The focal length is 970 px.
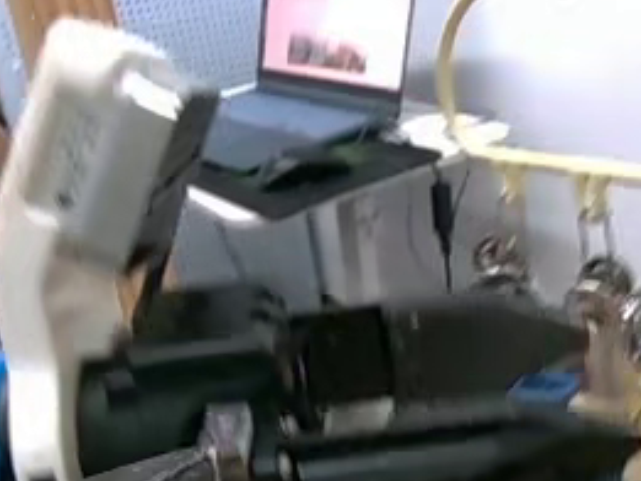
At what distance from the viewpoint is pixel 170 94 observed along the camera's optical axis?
183mm

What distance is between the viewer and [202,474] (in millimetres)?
101

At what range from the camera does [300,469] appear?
0.18 meters

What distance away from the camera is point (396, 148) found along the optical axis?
1.15 metres

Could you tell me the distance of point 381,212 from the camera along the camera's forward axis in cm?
114.2

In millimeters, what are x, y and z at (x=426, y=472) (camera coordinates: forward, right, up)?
(175, 20, -43)

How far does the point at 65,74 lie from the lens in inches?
7.12

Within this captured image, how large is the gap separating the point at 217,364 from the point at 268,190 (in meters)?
0.90

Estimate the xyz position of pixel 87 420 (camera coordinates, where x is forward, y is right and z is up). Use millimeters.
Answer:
(192, -45, -35)

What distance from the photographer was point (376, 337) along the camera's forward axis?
21.9 centimetres

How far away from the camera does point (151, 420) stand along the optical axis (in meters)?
0.19

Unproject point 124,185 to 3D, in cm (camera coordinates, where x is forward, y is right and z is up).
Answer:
(18.5, -3.5, 0.9)

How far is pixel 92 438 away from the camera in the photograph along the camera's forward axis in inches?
7.52

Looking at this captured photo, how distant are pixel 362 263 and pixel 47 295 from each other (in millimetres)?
990

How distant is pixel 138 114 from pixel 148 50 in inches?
0.64
